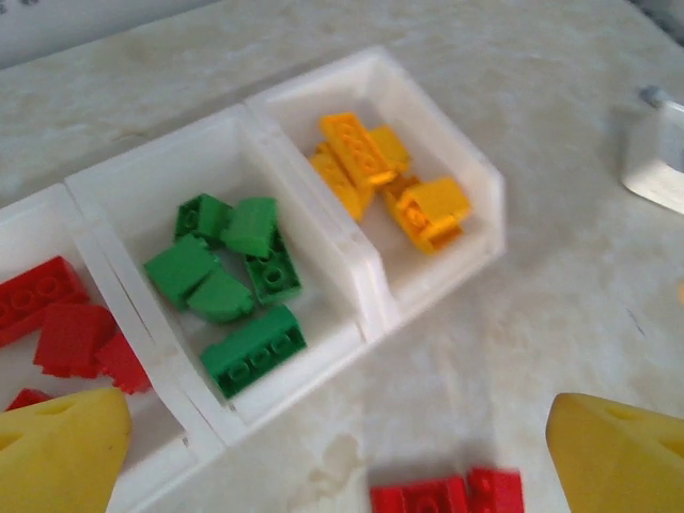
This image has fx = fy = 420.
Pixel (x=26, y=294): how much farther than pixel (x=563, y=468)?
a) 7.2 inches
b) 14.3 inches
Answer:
a
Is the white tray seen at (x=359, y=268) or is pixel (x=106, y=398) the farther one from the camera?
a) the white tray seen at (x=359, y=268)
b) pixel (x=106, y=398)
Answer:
a
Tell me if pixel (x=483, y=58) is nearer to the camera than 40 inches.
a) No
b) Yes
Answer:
b
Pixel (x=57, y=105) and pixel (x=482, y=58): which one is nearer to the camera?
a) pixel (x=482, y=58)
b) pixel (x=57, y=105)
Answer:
b
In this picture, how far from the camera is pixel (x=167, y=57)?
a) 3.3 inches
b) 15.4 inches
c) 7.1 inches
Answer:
b
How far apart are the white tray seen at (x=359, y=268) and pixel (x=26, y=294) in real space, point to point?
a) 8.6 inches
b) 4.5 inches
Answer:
a
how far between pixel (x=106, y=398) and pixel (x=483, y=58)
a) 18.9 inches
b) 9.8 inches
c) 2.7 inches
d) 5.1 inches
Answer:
a
